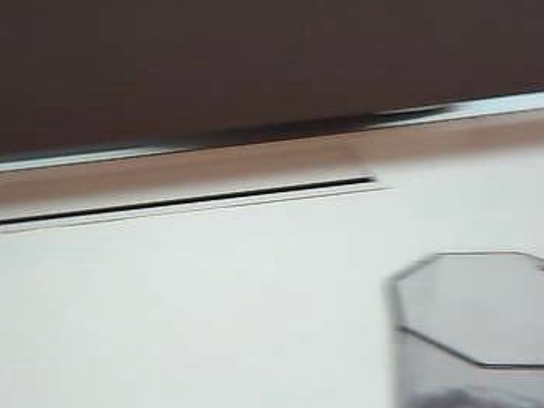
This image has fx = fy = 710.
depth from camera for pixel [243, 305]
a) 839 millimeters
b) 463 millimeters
b
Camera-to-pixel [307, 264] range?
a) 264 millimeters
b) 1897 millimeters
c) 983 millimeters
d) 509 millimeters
d
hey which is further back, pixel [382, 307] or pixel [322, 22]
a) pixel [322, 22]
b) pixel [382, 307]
a
